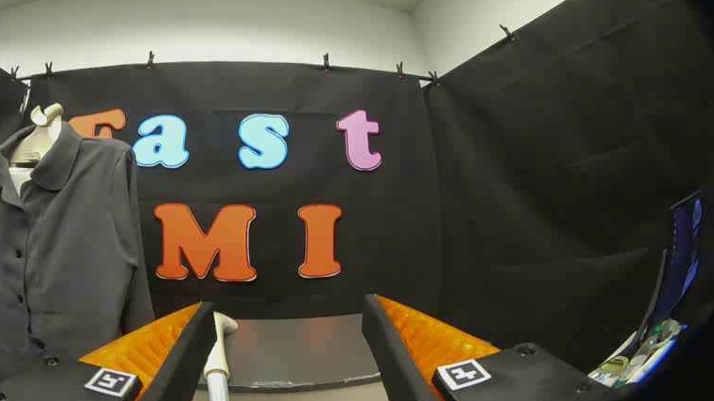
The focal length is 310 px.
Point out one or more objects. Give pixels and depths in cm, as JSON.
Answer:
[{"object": "slim white steamer wand", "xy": [222, 393], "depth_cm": 28.7}, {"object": "grey-topped cabinet", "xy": [299, 383], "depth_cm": 35.8}, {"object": "dark grey buttoned shirt", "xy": [54, 252], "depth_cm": 31.2}]

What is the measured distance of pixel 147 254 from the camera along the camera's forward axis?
3.116 ft

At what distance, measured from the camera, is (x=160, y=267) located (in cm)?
95.8

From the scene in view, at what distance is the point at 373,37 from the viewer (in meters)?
2.298

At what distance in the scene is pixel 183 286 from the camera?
3.245ft

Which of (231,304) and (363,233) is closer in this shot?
(231,304)

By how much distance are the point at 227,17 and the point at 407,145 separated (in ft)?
5.882

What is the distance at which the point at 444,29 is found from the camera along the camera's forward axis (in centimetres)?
213.8

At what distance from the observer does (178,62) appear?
1.107 meters

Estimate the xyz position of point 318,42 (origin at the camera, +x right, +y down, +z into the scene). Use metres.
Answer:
(-0.243, -1.389, 2.072)

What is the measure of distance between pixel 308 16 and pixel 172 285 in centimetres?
242.0

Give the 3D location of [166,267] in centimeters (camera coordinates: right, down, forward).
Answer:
(-69.1, 30.4, 96.7)

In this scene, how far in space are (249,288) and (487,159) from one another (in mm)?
1137

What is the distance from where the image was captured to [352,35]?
7.268 feet

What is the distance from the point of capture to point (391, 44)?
2.356 metres

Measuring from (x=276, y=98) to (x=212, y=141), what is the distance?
1.191 feet

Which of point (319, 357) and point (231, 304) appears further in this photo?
point (231, 304)
